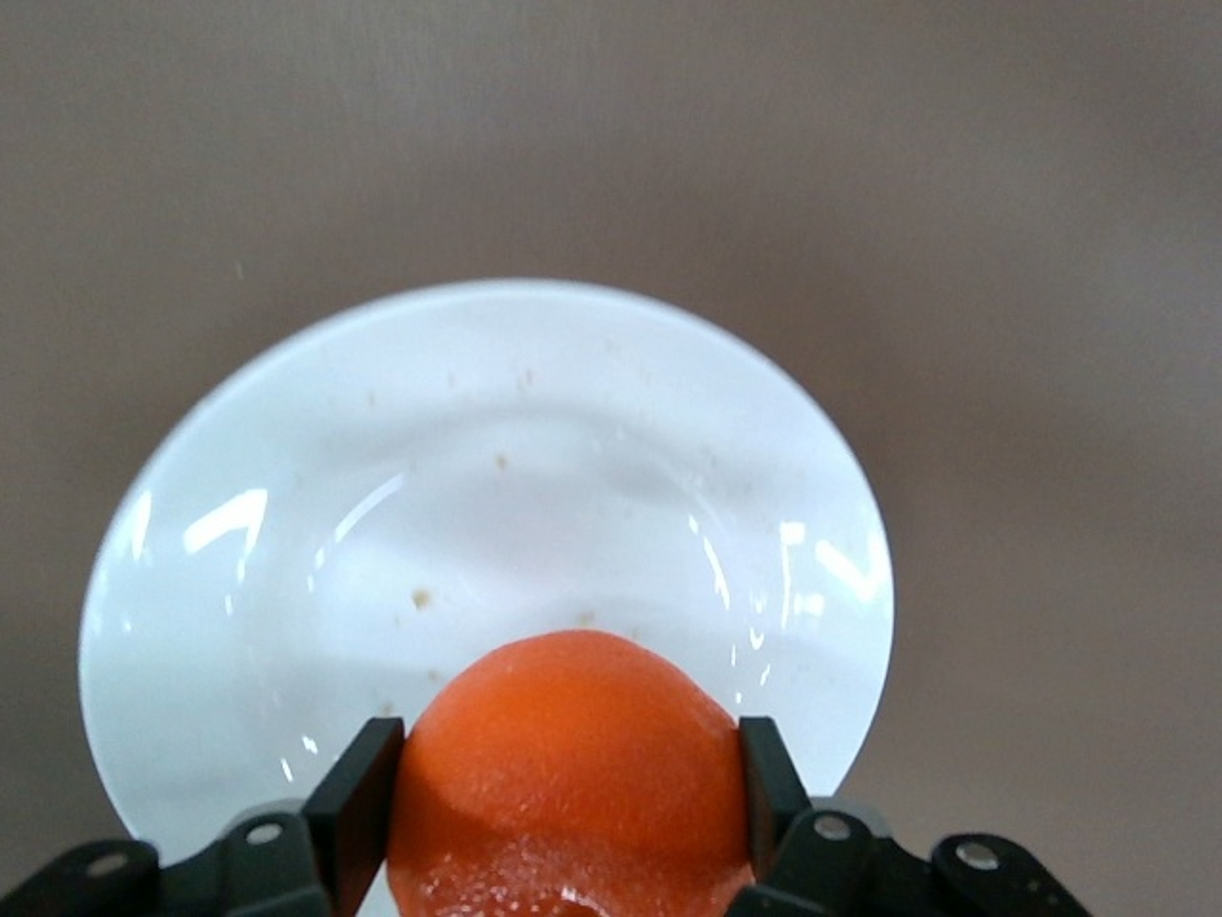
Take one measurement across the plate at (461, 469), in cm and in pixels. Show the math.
Real span ≈ 21.2 cm
Edges: (88, 595), (878, 514)
Apparent span = √((878 − 88)² + (595 − 514)²) = 794 px
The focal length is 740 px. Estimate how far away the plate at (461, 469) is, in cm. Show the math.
Depth = focal length × real span ÷ apparent span = 740 × 21.2 ÷ 794 = 19.8 cm
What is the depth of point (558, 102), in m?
0.20
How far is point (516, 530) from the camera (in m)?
0.22
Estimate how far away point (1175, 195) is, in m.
0.25
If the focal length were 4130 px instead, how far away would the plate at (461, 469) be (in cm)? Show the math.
Depth = focal length × real span ÷ apparent span = 4130 × 21.2 ÷ 794 = 110.3 cm
